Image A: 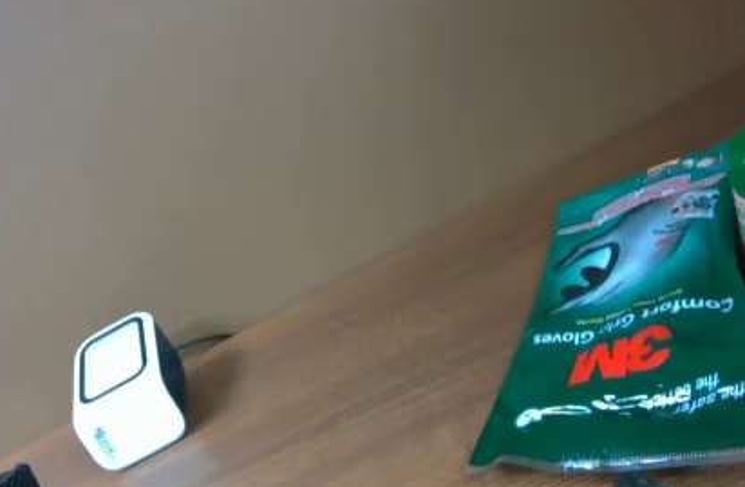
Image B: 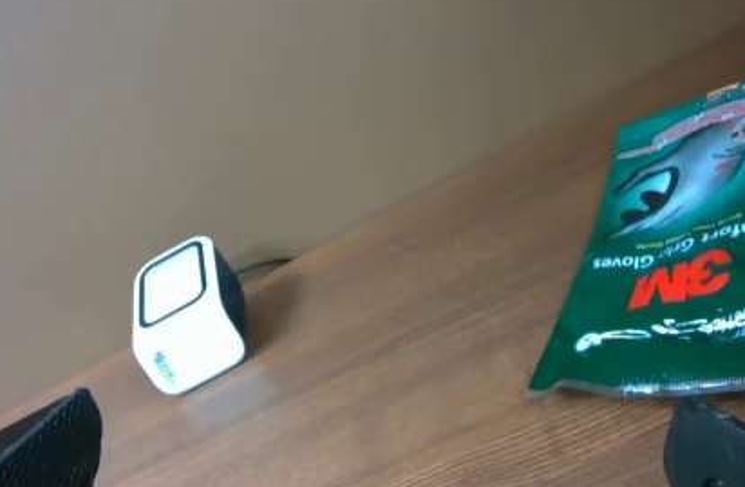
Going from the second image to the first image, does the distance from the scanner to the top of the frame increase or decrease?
Increase.

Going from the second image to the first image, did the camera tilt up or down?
Up.

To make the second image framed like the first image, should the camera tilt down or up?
Up.

